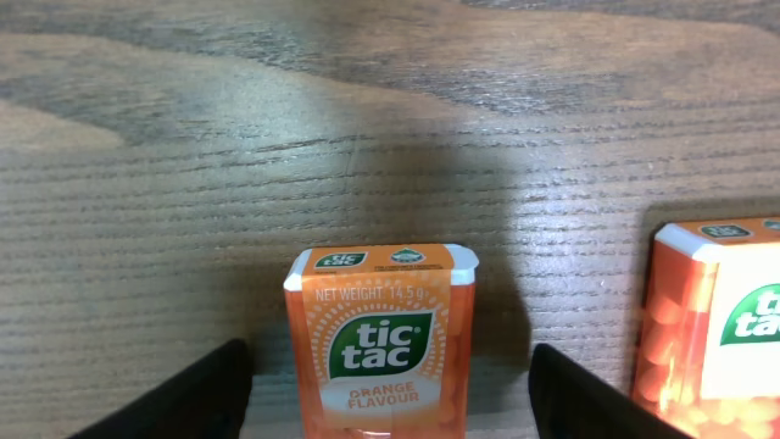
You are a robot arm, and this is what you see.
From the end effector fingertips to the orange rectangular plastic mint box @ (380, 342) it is 20 millimeters.
